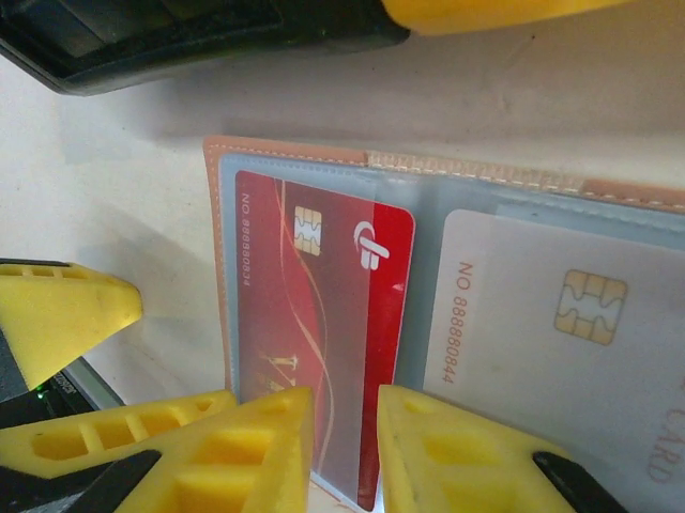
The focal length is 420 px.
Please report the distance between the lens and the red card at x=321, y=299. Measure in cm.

10.5 cm

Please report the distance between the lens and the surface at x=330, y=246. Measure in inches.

3.9 in

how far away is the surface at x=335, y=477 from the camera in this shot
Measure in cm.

12.0 cm

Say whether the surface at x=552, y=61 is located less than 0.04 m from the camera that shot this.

no

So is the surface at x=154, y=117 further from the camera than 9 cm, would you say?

yes

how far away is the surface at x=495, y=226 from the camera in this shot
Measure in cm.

7.8 cm

